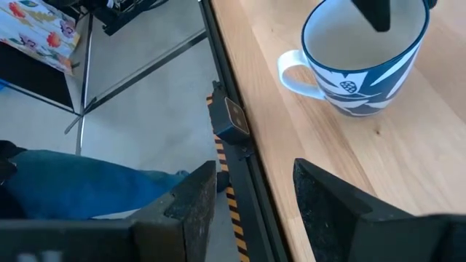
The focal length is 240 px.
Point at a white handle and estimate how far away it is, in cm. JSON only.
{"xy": [293, 58], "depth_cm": 21.7}
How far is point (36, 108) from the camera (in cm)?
256.8
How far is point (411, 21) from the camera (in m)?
0.18
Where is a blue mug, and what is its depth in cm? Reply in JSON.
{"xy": [354, 87], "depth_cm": 18.2}
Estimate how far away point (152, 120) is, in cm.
168.0
